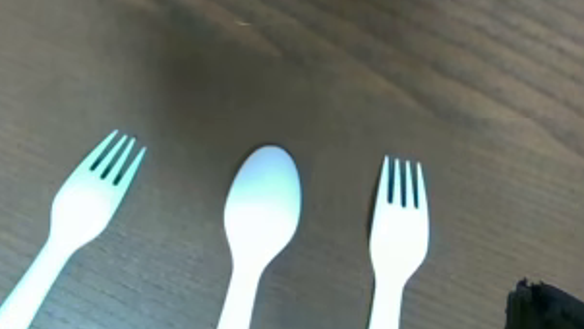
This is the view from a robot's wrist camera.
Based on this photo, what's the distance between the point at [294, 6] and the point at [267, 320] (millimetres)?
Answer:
149
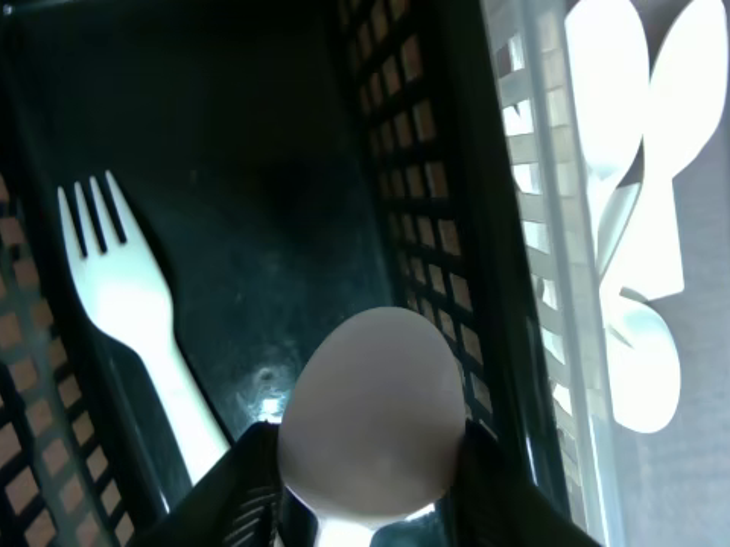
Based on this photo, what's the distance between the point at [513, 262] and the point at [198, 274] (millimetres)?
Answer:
109
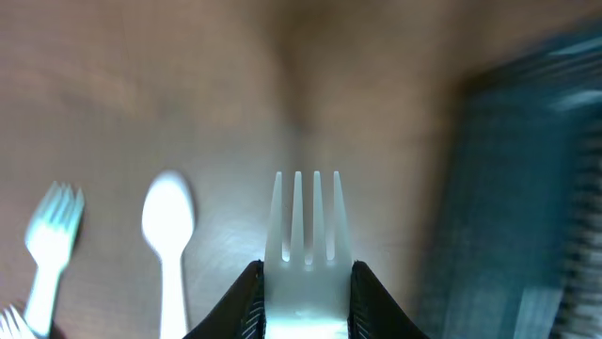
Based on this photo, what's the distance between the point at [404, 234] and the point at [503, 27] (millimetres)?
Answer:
155
